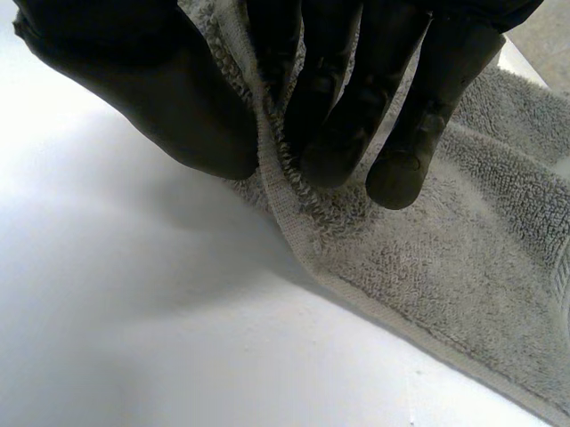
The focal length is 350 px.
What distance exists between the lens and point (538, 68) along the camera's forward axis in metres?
0.66
